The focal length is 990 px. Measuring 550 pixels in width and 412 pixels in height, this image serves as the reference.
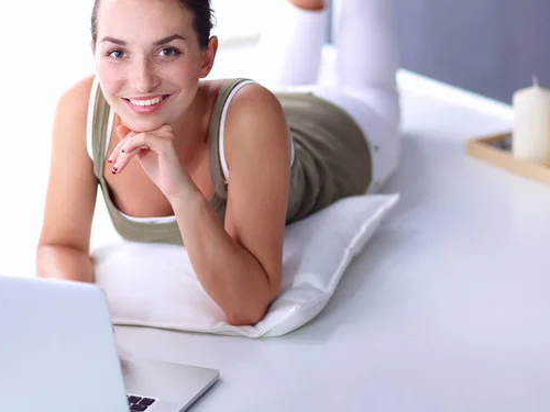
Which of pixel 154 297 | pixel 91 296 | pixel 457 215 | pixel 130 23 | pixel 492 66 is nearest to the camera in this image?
pixel 91 296

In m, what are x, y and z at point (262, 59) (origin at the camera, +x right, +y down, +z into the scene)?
(-0.04, -0.47, 3.19)

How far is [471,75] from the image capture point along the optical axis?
380 centimetres

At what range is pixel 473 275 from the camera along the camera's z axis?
2364 millimetres

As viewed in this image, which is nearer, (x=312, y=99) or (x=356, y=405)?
(x=356, y=405)

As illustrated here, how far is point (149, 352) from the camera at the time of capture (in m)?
2.00

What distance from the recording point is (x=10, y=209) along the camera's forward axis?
2.90 metres

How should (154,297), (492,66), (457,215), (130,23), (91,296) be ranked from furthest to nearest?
(492,66)
(457,215)
(154,297)
(130,23)
(91,296)

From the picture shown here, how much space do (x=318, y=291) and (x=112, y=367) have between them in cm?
87

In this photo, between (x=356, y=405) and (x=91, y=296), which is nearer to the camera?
(x=91, y=296)

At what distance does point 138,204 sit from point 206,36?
46cm

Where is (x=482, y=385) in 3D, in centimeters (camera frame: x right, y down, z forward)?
(39, 34, 187)

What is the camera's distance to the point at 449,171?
3.10 m

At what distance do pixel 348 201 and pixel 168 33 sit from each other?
2.80ft

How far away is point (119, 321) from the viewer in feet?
6.89

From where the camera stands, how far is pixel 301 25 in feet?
10.1

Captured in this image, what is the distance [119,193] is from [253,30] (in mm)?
2820

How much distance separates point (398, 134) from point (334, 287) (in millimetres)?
920

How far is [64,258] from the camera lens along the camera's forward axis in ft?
6.81

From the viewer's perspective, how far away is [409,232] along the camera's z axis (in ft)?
8.66

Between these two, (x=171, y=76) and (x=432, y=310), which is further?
(x=432, y=310)

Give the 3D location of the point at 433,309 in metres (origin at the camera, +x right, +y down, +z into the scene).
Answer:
(0.35, 0.23, 2.19)

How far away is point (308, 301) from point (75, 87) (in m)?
0.67
